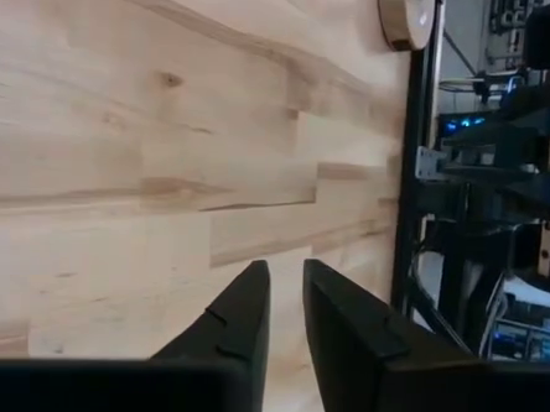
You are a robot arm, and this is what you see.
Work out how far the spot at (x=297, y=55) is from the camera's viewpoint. 0.363m or so.
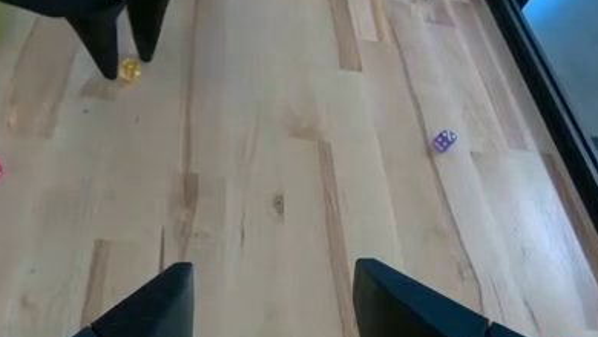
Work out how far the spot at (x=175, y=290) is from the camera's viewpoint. 0.085m or so.
